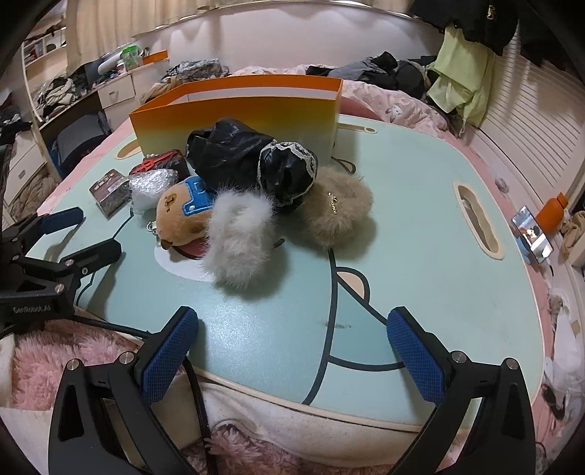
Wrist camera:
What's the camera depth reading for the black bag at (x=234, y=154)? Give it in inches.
4.5 in.

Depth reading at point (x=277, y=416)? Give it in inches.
3.2 in.

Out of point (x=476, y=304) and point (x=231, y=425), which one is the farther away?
Point (x=476, y=304).

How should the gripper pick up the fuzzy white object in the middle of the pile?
Close the fingers gently around its sides and lift it straight up, so that it isn't crushed and the things beside it aren't knocked.

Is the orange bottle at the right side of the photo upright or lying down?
It is tilted, leaning to one side.

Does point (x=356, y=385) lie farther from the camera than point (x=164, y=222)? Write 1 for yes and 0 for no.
0

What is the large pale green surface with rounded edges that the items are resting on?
A table top

